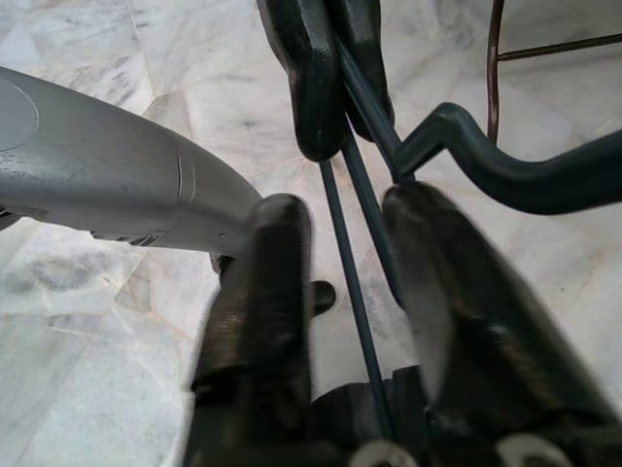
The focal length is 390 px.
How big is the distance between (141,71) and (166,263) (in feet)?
2.075

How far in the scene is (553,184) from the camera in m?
0.076

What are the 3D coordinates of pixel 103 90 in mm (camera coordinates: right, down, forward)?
(-612, -395, 1137)

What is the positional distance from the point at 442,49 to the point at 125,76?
0.906m

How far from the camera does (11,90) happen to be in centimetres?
22.7

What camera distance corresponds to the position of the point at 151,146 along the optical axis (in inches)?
11.06

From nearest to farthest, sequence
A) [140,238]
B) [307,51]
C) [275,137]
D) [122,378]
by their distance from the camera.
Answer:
[307,51], [140,238], [122,378], [275,137]

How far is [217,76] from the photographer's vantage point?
1.096m

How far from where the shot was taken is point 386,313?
2.531 ft

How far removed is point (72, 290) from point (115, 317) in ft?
0.451

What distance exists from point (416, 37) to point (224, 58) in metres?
0.542

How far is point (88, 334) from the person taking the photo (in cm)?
83.3

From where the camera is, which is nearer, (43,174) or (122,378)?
(43,174)

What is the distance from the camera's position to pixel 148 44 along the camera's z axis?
3.920 ft

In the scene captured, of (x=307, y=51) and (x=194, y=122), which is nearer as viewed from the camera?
(x=307, y=51)

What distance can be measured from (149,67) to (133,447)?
994mm

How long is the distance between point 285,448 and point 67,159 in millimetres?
238

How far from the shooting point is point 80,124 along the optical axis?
0.806ft

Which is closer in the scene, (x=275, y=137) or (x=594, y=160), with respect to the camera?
(x=594, y=160)

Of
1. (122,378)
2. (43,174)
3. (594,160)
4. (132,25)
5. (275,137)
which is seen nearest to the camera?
(594,160)

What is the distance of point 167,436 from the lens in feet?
2.384

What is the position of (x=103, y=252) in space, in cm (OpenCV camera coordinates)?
(-49.1, 6.2, 91.0)

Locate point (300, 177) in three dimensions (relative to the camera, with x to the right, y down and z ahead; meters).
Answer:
(-0.027, -0.114, 0.921)
